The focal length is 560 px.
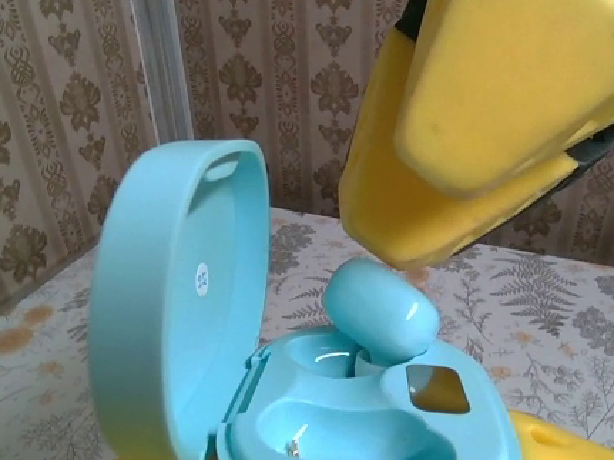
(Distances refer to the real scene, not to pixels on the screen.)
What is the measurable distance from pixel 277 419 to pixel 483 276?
59.4 centimetres

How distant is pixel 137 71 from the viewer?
31.60 inches

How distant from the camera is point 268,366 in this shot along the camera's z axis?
88 mm

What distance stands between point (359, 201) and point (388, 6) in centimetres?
62.0

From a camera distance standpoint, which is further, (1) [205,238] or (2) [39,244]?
(2) [39,244]

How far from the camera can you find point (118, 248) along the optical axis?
62 mm

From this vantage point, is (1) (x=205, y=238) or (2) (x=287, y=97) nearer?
(1) (x=205, y=238)

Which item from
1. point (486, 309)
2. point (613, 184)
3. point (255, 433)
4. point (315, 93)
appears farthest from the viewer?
point (315, 93)

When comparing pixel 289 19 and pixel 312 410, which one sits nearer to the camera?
pixel 312 410

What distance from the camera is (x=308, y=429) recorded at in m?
0.077

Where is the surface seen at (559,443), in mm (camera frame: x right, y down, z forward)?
(37, 31, 77)

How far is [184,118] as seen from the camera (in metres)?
0.854

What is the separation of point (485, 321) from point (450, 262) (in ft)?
0.371

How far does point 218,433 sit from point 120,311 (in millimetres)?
23

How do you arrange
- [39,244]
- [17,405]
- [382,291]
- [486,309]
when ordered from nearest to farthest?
1. [382,291]
2. [17,405]
3. [486,309]
4. [39,244]

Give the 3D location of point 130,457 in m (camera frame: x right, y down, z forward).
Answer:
(-0.021, 0.028, 0.068)

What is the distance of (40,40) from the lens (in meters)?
0.649

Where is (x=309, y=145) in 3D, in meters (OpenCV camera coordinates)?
(0.005, -0.120, 0.802)

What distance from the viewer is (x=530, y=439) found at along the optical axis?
0.078 m

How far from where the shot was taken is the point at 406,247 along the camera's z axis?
10.5 cm

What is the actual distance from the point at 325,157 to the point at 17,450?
1.681ft

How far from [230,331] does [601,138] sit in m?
0.102

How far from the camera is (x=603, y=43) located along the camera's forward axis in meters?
0.071
